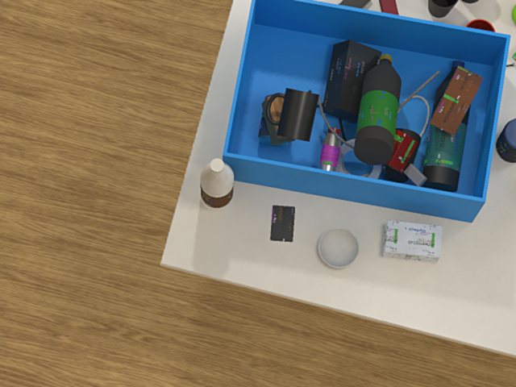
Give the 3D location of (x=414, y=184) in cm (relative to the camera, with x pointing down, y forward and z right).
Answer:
(-2.2, 428.6, 37.2)

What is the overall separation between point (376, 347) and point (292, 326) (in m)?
0.245

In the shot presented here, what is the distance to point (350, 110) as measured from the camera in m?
4.229

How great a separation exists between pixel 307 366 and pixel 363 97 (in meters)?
1.184

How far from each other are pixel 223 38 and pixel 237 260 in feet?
1.796

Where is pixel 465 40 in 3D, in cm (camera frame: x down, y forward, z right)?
(-35.6, 421.6, 48.4)

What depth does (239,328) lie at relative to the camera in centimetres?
512.5

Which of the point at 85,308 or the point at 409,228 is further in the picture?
the point at 85,308

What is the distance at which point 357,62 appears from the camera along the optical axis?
4.255 meters

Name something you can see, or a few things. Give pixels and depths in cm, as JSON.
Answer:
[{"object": "card", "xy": [282, 223], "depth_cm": 425.9}, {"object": "box", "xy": [412, 241], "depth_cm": 419.3}]

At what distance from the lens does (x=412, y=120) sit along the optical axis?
4.322 meters

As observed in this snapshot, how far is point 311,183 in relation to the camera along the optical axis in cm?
417.3

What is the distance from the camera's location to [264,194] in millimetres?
4275

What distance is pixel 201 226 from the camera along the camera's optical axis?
425.3cm

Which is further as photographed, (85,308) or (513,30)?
(85,308)

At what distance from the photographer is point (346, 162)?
4294 mm

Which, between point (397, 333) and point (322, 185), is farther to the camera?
point (397, 333)

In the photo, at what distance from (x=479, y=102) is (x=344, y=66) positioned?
1.154 feet
